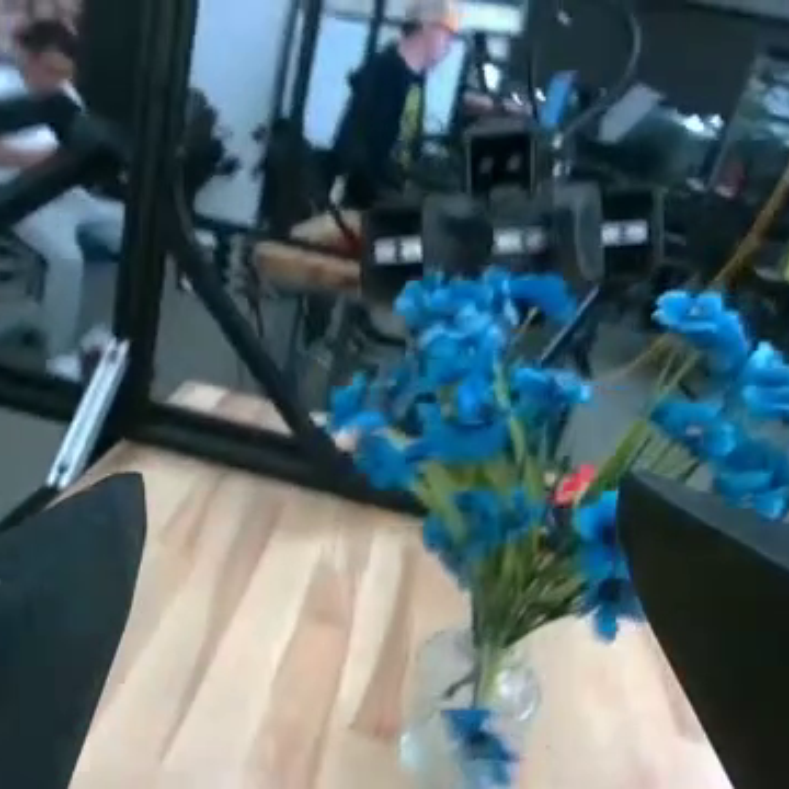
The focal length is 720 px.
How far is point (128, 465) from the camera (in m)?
0.697
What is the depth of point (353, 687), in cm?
48.3
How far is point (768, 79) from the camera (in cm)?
431.0
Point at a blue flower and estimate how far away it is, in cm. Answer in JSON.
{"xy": [693, 424], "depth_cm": 31.3}
